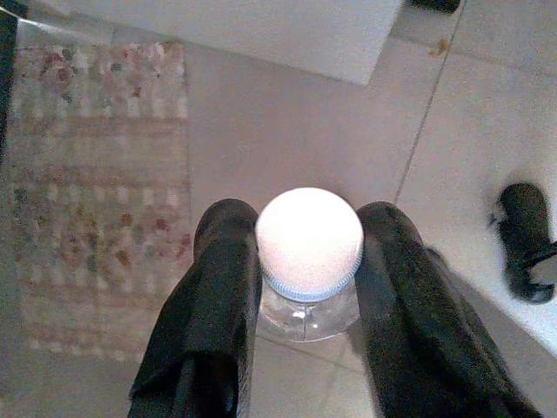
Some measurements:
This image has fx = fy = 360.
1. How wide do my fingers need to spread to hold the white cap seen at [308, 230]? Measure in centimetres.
2.5 cm
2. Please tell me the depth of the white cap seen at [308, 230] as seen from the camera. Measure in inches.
3.3 in
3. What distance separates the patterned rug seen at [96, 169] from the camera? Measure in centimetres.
69.1 cm
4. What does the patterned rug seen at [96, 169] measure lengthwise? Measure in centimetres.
62.9 cm
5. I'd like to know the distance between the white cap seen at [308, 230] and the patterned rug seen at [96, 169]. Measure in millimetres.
714 mm
